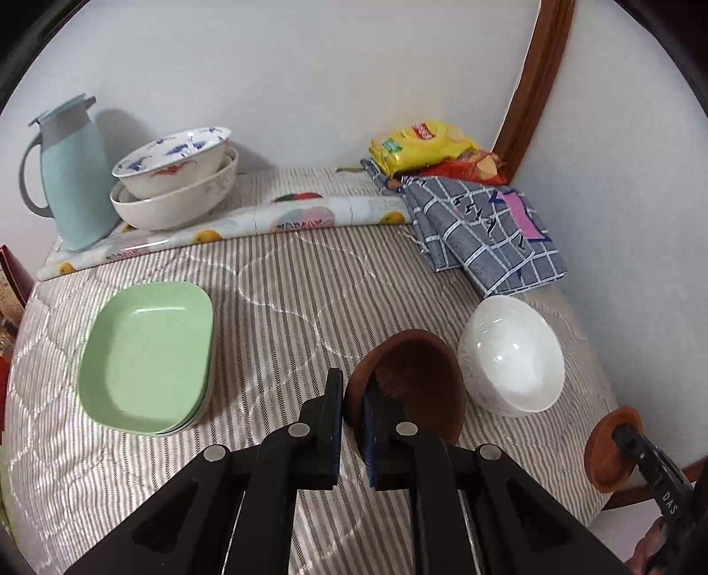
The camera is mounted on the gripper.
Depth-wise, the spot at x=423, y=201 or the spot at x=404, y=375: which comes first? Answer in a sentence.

Weighing the spot at x=423, y=201 against the spot at x=404, y=375 for camera distance, the nearer is the spot at x=404, y=375.

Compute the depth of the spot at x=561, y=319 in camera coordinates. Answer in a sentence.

The spot at x=561, y=319 has a depth from the camera of 33.7 centimetres.

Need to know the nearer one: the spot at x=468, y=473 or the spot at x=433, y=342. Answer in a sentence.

Comparing the spot at x=468, y=473 with the spot at x=433, y=342, the nearer to the camera is the spot at x=468, y=473.

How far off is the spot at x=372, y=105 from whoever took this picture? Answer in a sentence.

The depth of the spot at x=372, y=105 is 39.3 centimetres.

